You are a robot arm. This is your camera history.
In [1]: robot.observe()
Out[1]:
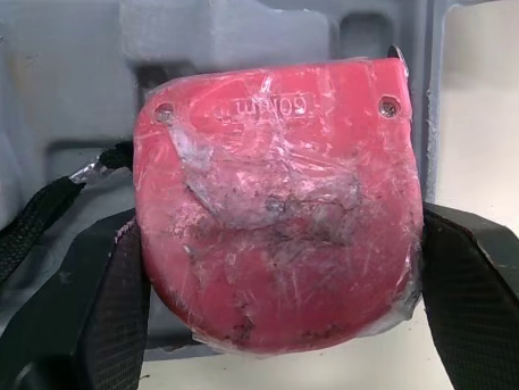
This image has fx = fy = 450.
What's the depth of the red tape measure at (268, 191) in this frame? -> Depth: 85 millimeters.
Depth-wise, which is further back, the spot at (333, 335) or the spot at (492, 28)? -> I think the spot at (492, 28).
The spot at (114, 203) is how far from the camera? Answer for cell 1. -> It's roughly 107 millimeters from the lens.
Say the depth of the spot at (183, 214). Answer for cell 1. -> 85 millimeters, roughly.
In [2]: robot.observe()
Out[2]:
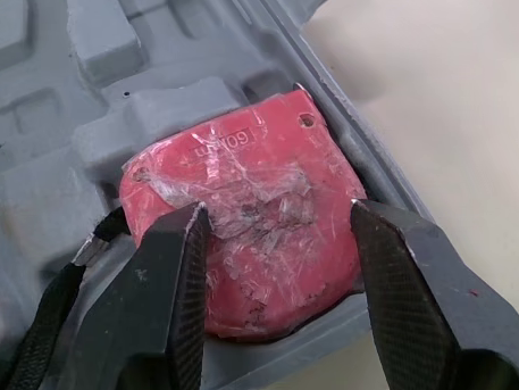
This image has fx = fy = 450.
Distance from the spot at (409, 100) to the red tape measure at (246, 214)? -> 69 millimeters or so.
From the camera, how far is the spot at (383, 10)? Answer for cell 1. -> Roughly 108 millimeters.
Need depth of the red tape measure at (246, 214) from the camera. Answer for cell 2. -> 104 millimeters.
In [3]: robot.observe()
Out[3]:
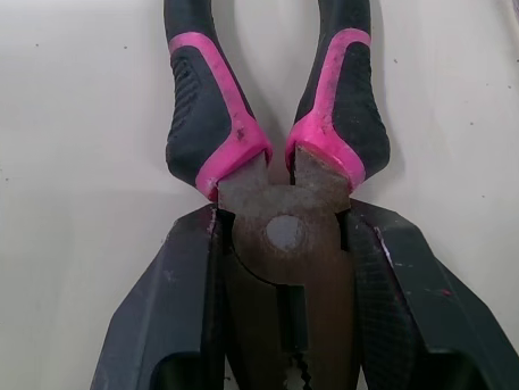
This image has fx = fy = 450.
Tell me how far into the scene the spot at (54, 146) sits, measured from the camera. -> About 107 millimeters from the camera.
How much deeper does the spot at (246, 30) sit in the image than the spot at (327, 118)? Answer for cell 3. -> by 32 millimeters
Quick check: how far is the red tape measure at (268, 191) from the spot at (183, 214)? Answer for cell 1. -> About 17 millimeters, straight-line.
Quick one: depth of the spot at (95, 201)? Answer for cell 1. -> Depth: 106 millimeters.
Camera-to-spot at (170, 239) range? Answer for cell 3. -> It's about 78 millimeters away.
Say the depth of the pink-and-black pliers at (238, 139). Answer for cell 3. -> 89 millimeters or so.
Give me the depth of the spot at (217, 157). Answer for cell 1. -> About 87 millimeters from the camera.
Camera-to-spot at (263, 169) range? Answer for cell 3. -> The camera is 89 millimeters from the spot at (263, 169).
